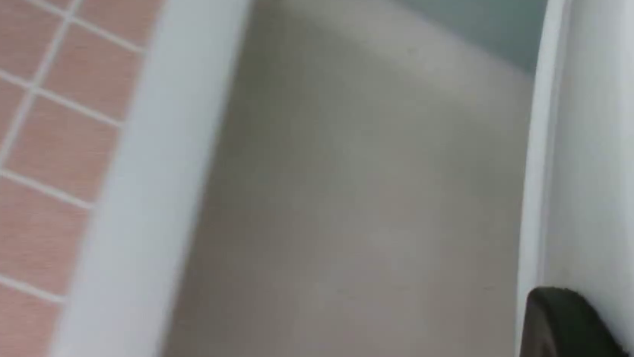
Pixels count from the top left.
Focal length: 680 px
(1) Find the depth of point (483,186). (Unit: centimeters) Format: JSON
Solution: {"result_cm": 38.1}
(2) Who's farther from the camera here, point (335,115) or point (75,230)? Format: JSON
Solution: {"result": "point (335,115)"}
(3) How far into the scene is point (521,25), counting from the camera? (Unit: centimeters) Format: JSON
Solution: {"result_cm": 36.2}
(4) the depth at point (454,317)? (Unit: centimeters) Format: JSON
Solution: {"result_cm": 34.5}
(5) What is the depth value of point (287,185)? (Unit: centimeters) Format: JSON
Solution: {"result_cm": 32.7}
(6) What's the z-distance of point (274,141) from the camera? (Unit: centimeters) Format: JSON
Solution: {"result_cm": 33.1}
